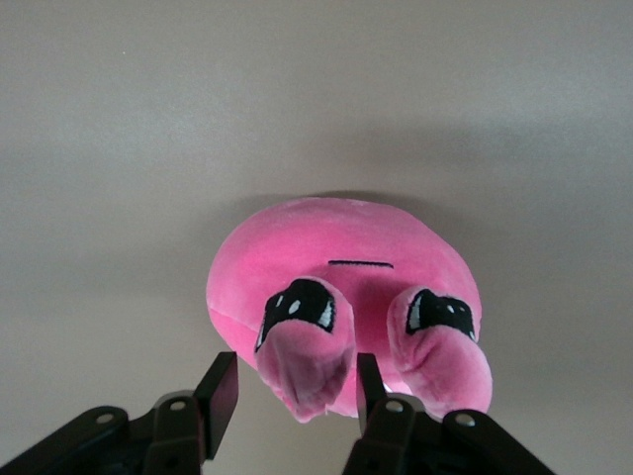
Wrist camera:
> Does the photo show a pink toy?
yes
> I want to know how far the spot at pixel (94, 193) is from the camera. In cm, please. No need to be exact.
roughly 32 cm
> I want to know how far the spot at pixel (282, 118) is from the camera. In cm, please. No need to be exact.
roughly 30 cm
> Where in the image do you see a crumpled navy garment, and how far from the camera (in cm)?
not in frame
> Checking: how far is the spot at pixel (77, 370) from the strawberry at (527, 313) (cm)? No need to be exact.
no strawberry in this image
